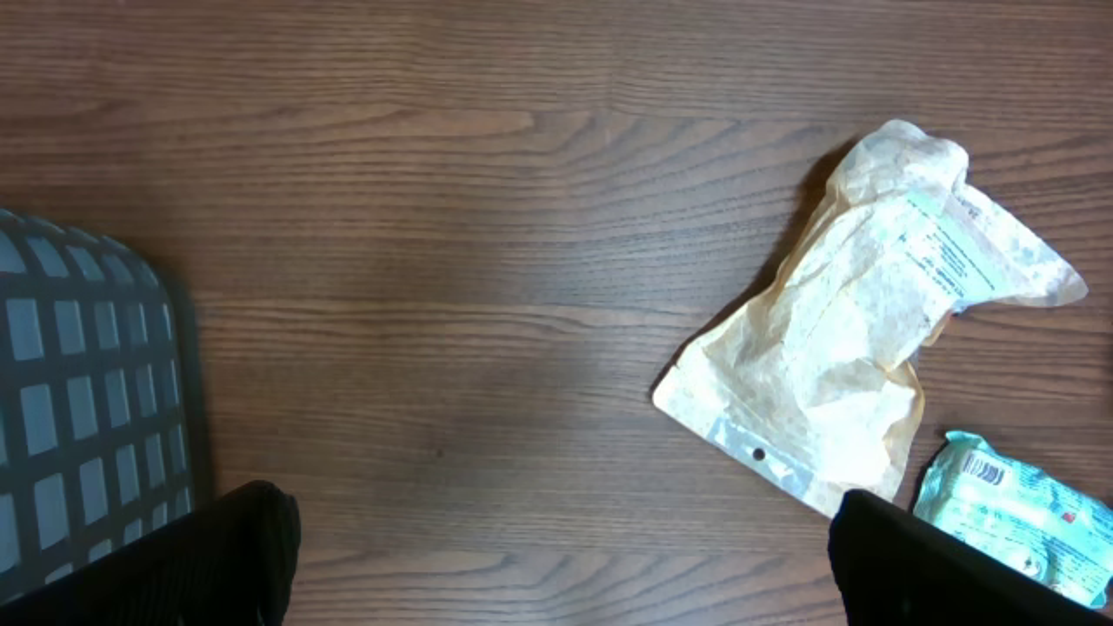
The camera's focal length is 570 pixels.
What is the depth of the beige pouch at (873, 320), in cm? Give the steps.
Real span ≈ 20.9 cm
Edges: (740, 461), (988, 200)
Span in pixels = √((988 − 740)² + (461 − 200)²) = 360 px
Distance = focal length × real span ÷ span in pixels = 570 × 20.9 ÷ 360 = 33.1 cm
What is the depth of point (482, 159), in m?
0.359
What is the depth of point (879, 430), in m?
0.336
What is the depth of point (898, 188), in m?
0.310
